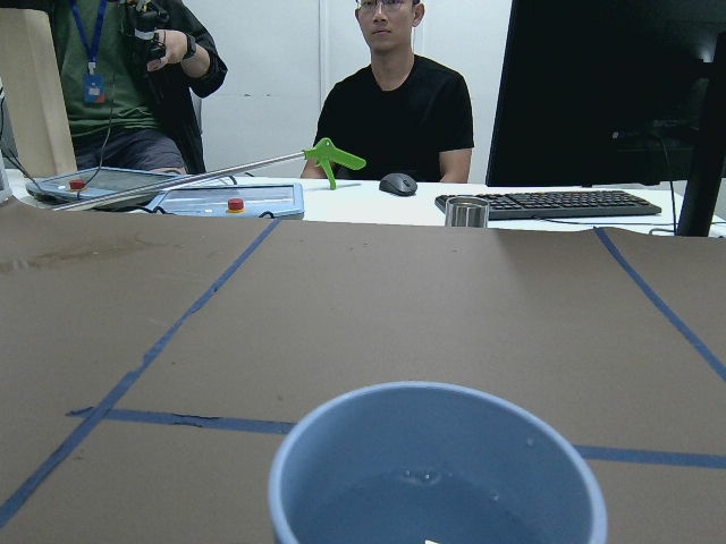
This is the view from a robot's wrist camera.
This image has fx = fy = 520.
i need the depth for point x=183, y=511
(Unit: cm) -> ~24.6 centimetres
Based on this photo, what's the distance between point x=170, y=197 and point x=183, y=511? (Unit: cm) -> ~90.4 centimetres
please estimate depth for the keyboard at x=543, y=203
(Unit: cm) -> ~108.5 centimetres
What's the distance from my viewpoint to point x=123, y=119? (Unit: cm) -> ~160.3 centimetres
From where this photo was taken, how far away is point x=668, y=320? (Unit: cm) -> ~43.6 centimetres
